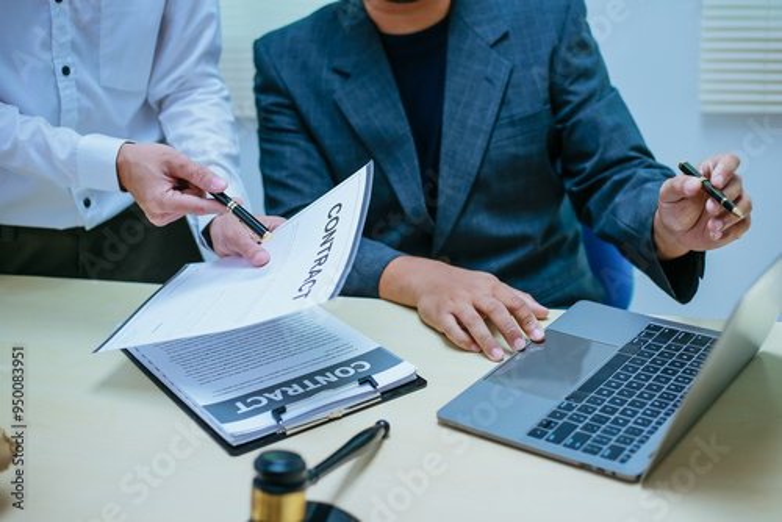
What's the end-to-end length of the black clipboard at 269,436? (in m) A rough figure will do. ~0.3 m
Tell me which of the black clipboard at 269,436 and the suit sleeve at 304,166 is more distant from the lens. The suit sleeve
